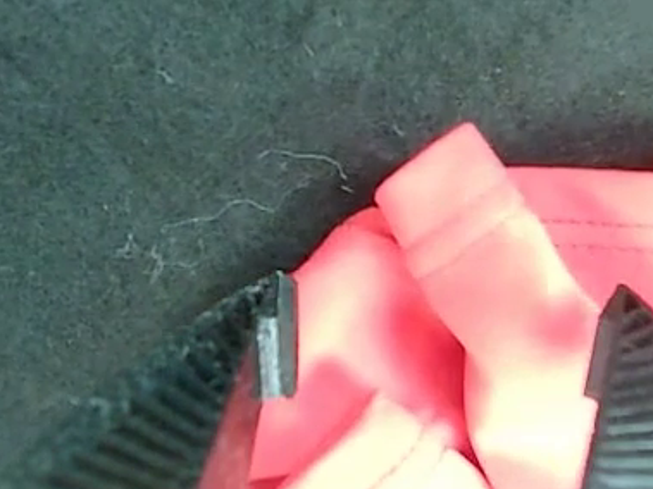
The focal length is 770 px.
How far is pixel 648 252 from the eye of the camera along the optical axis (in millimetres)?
140

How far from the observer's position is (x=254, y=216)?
0.155m

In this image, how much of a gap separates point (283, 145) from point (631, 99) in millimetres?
67

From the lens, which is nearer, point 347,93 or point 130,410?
point 130,410

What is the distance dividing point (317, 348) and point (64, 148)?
62 millimetres

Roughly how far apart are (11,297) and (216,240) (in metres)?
0.045

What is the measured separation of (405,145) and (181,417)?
0.233 feet

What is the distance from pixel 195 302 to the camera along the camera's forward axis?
163 mm

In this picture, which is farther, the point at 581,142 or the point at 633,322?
the point at 581,142

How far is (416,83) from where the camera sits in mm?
143

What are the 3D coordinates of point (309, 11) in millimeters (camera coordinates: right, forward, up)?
(-3, 139, 42)

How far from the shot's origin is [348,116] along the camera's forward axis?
14.6 centimetres

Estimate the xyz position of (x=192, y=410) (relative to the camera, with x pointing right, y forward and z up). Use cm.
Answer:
(-1.7, 10.2, -2.1)

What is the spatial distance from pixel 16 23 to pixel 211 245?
0.180 ft

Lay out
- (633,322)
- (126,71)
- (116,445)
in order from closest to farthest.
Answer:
(116,445) < (633,322) < (126,71)

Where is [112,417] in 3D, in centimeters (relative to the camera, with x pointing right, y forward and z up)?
(-2.7, 9.9, -2.1)

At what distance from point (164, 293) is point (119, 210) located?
0.78 inches

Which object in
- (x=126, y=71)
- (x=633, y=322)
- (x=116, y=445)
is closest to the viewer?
(x=116, y=445)

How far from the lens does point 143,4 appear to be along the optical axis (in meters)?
0.139

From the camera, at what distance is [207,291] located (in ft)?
0.532

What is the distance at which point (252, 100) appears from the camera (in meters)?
0.145

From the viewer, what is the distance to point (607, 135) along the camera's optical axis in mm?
147
